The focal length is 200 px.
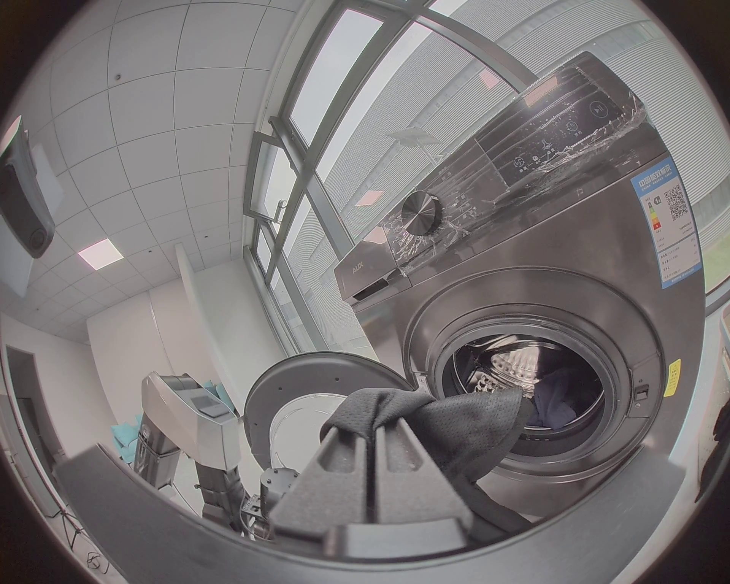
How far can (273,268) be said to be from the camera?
123.81 inches

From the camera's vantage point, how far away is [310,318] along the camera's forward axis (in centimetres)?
270.2

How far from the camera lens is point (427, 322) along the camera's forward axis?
0.33 metres

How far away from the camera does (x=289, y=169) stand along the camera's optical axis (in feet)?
5.98

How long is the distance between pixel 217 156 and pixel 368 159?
1839mm

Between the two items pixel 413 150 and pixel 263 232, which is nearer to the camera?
pixel 413 150

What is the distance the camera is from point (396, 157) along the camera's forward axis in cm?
105.7

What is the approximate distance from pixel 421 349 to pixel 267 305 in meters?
3.71

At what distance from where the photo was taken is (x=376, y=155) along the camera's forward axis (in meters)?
1.15

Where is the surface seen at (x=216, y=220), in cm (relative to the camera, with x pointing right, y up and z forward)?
(-231.2, 110.1, 251.9)

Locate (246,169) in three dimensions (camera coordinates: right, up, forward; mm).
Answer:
(-1519, 1554, 2034)

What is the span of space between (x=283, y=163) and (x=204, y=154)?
0.91 metres

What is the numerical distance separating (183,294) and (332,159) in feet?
12.02

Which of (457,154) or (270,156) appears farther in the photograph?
(270,156)

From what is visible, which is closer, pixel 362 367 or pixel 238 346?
pixel 362 367

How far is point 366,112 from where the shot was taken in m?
1.04

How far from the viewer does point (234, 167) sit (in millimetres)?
1887
